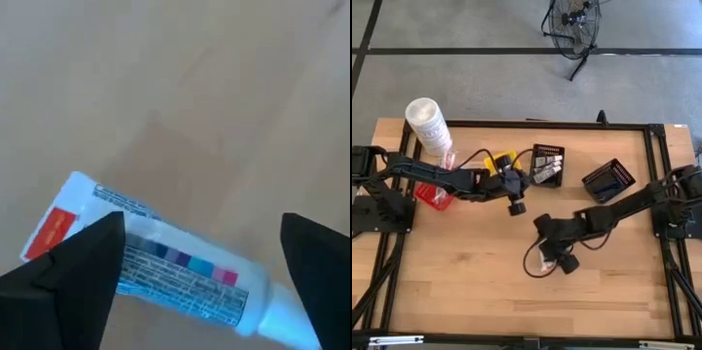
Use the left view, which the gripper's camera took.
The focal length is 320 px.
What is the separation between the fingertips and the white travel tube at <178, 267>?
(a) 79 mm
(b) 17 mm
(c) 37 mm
(b)
